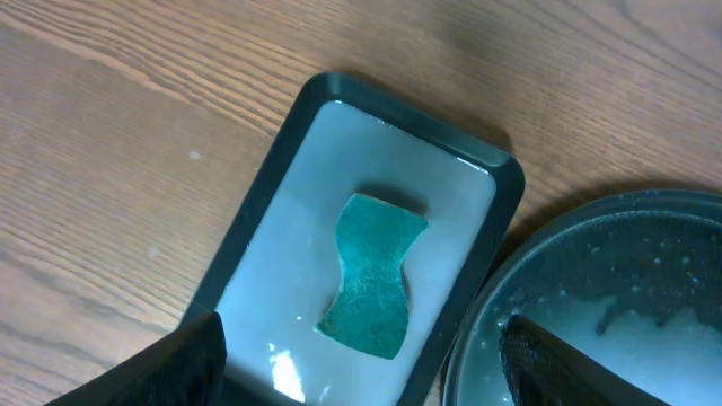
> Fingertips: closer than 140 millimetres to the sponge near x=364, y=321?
Nope
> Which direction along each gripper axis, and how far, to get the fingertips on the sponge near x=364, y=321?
Right 2 millimetres, then down 128 millimetres, then forward 137 millimetres
